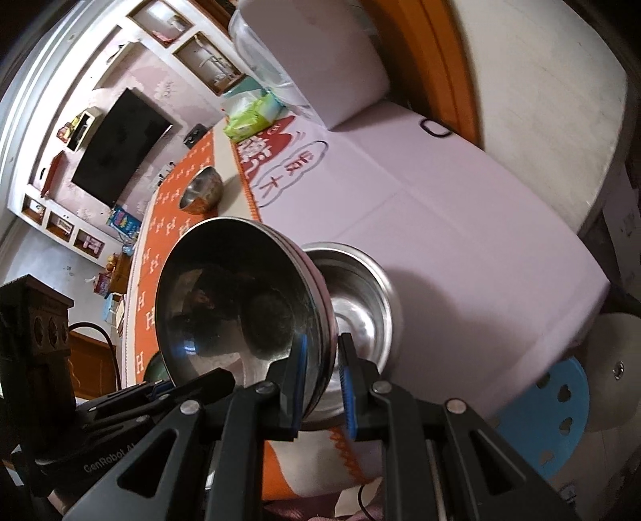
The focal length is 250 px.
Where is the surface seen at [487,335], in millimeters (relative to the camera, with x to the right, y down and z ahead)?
(129, 46, 155)

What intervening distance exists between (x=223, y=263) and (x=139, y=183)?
256.8 cm

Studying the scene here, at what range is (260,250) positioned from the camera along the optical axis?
14.0cm

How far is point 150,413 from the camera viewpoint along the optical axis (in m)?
0.09

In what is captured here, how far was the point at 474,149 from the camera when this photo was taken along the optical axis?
0.22 metres

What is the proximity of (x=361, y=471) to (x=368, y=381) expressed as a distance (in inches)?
5.77

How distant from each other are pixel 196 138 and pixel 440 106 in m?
2.00

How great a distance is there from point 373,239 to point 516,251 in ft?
0.47

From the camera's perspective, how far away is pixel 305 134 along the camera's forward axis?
0.40m

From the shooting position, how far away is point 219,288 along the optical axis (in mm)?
155

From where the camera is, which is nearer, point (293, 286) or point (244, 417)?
point (244, 417)

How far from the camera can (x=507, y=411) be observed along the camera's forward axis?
12.3cm

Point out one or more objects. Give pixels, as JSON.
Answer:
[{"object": "blue stool", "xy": [548, 417]}, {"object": "TV", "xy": [116, 148]}]

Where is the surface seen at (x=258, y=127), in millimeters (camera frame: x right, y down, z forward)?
(-151, -355, 495)

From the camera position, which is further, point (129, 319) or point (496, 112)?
point (129, 319)

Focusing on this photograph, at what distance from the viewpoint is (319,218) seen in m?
0.29

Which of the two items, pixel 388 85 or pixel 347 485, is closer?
pixel 347 485

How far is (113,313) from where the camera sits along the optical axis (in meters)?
1.79
